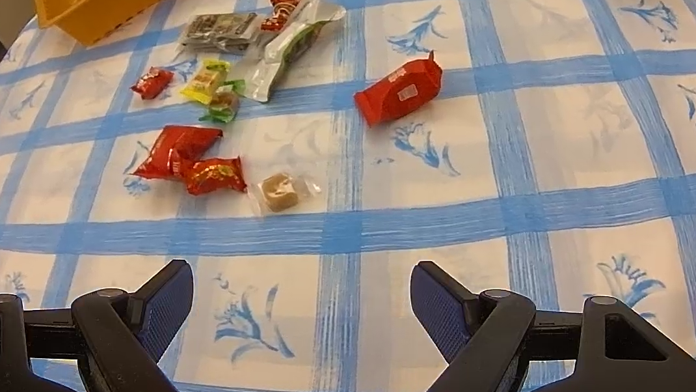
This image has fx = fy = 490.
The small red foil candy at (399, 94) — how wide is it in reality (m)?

0.031 m

